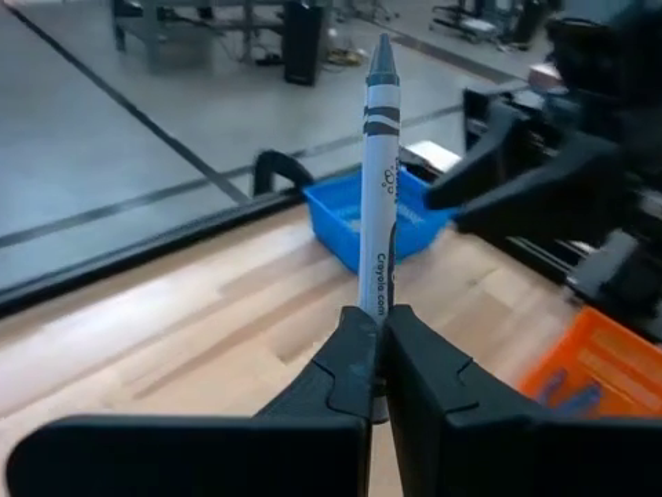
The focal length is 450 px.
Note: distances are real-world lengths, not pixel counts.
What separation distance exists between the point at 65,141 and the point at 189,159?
0.647m

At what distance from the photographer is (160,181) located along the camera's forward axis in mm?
2176

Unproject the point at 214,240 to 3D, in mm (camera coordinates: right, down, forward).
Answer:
(-131, -8, 505)

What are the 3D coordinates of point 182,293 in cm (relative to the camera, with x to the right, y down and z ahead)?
(-14.4, 4.4, 43.5)

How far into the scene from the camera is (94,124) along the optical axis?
8.262 ft

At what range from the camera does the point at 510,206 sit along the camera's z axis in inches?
8.89

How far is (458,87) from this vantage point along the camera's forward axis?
12.687 ft

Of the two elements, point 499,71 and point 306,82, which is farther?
point 499,71

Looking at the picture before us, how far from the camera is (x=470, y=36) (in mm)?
5229

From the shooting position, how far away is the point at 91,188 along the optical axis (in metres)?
2.045

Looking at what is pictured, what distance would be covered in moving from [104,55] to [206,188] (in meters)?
1.991

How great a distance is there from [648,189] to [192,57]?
3.936 meters

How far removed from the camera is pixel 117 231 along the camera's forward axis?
1846mm

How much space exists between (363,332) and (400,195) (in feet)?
1.683

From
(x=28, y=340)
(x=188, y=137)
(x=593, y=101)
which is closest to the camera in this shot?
(x=593, y=101)

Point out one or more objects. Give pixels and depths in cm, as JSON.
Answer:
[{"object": "grey crayon", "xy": [379, 180], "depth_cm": 10.1}, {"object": "blue basket", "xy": [338, 224], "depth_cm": 47.3}]

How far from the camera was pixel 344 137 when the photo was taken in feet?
9.358
